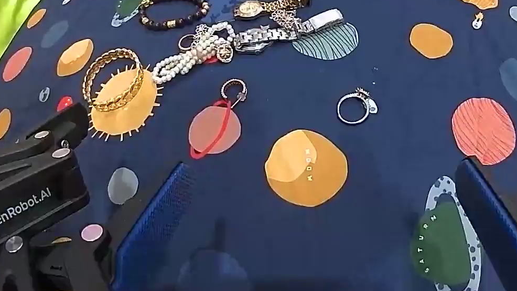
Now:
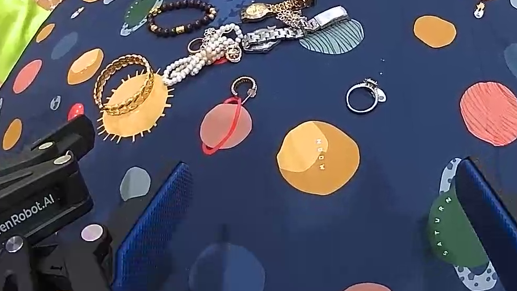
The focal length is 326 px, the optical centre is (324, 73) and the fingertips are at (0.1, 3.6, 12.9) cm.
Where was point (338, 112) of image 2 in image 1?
[329, 122]
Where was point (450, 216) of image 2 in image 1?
[434, 233]
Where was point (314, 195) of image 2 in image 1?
[301, 207]
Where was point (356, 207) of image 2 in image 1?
[342, 221]
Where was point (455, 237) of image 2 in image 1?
[437, 254]
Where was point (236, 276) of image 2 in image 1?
[221, 282]
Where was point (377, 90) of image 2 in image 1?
[369, 101]
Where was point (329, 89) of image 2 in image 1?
[320, 96]
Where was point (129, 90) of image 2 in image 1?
[118, 86]
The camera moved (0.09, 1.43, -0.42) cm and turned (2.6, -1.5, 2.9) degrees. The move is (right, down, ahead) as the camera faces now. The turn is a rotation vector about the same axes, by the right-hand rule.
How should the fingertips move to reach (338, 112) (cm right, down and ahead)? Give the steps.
In image 1: (329, 122)
Lens distortion: small
Without the rotation = (329, 122) rotated by (-2.6, 1.5, -2.9) degrees = (340, 137)
Shift in y = 137 − 112 = 25 px
Pixels from centre = 137 − 73 = 64 px
Depth = (focal length × move down − pixels from centre × move ahead) / shift = (326 × 1.43 − 64 × (-0.42)) / 25 = (466.18 − (-26.88)) / 25 = 493.06 / 25 = 19.7 cm
Right of the camera = (x − centre x) × depth / focal length = (338 − 324) × 19.7 / 326 = 0.8 cm
Down from the camera = (y − centre y) × depth / focal length = (112 − 73) × 19.7 / 326 = 2.4 cm
From the fingertips = (right, down, depth) − fingertips = (0.8, 2.4, 19.7) − (0.1, 3.6, 12.9) = (0.7, -1.2, 6.8) cm
If I closed now, would that point be between the fingertips? no
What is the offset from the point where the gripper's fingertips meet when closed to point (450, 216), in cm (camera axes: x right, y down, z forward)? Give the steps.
In image 1: (434, 233)
Lens distortion: too large to triangulate
Estimated depth ≈ 15.1 cm
Right of the camera ≈ 6.6 cm
Down from the camera ≈ 7.5 cm
From the fingertips = (right, down, depth) − fingertips = (6.6, 7.5, 15.1) − (0.1, 3.6, 12.9) = (6.5, 3.9, 2.2) cm
If I closed now, would that point be between the fingertips? no
